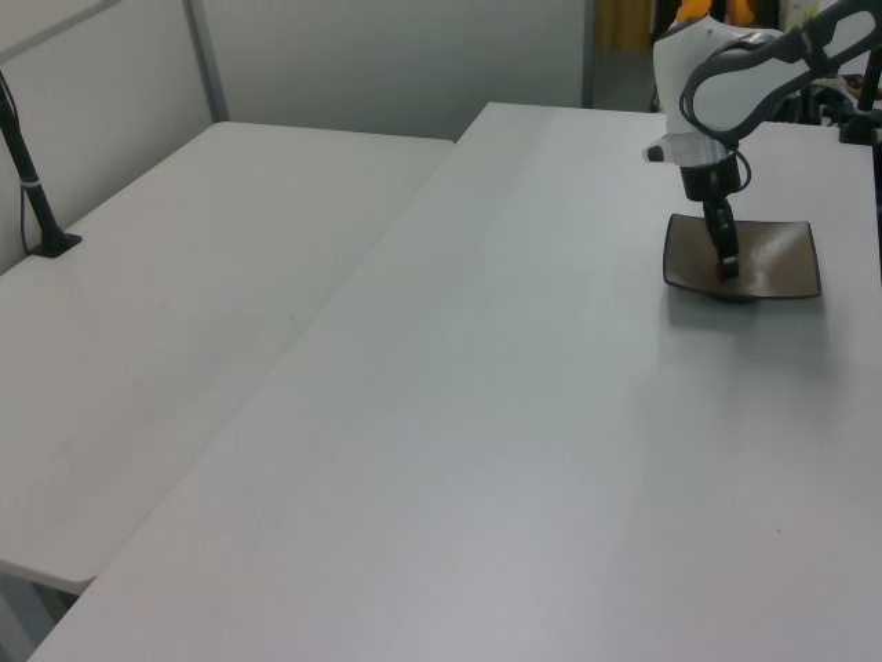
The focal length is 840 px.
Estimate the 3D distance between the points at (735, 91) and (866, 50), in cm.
13.7
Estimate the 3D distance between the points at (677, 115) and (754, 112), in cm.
15.7
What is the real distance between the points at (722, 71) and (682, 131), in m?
0.161
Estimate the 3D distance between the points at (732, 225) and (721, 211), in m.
0.031
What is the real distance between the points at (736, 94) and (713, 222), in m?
0.249
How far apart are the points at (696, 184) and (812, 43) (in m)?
0.273
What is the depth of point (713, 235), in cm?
119.2
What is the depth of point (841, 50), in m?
0.902
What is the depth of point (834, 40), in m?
0.900
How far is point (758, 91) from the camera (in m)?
0.959
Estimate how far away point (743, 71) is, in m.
0.960
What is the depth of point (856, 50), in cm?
89.6
